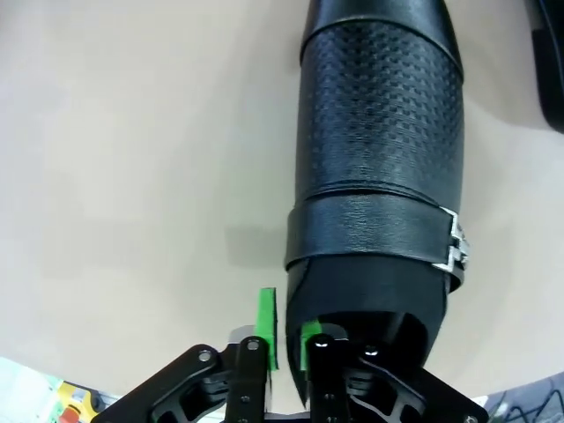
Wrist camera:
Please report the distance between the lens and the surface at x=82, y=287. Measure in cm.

22.6 cm.

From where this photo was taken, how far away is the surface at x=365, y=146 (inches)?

4.3 in.

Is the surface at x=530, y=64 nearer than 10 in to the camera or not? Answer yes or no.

Yes.

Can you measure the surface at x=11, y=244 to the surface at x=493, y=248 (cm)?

40.2 cm.

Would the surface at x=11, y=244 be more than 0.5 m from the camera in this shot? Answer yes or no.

No.

